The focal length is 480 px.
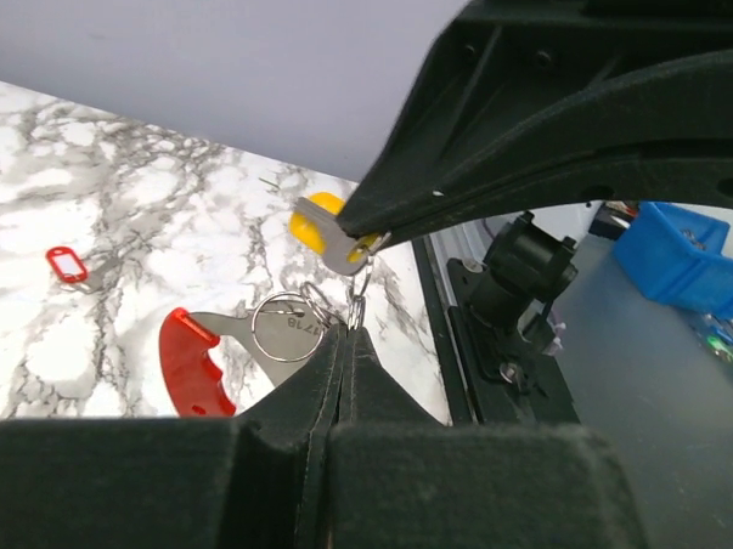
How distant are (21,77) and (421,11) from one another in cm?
53.6

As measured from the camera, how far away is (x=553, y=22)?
0.128m

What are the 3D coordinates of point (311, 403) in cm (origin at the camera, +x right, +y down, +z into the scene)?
(-1.0, 2.3, 8.5)

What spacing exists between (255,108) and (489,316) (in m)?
0.439

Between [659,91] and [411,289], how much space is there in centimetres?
47.7

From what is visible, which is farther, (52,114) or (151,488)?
(52,114)

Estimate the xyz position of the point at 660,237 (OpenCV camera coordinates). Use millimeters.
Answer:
(474, -60, 757)

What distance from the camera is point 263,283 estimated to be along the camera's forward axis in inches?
19.51

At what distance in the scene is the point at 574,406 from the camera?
0.521m

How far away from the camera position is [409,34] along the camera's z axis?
2.089 ft

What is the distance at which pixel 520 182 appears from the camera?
0.139 metres

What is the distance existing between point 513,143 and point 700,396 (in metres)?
0.672

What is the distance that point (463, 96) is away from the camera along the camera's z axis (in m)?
0.146

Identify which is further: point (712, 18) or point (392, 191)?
point (392, 191)

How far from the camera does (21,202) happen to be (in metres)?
0.459

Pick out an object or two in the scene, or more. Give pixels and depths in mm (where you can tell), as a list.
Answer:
- keyring [288,329]
- yellow-headed key [306,216]: 180 mm

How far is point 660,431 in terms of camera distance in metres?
0.542

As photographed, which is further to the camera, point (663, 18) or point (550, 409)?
point (550, 409)
